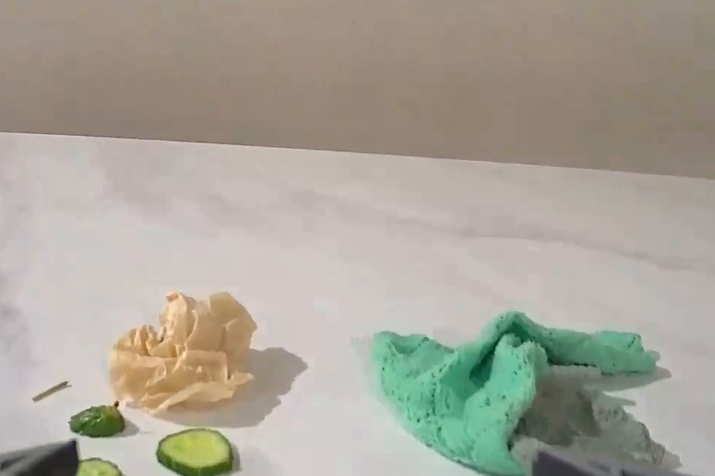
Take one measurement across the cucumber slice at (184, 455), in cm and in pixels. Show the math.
Actual size ≈ 2.9 cm
Endpoints: (158, 460), (233, 448)
Apparent size = √((233 − 158)² + (460 − 448)²) = 76 px
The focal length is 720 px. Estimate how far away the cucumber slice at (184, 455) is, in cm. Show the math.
Depth = focal length × actual size ÷ apparent size = 720 × 2.9 ÷ 76 = 27.5 cm
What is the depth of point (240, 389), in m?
0.326
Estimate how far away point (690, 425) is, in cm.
30.9
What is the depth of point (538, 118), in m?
1.072
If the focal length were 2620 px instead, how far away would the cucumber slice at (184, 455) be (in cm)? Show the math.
Depth = focal length × actual size ÷ apparent size = 2620 × 2.9 ÷ 76 = 100.0 cm
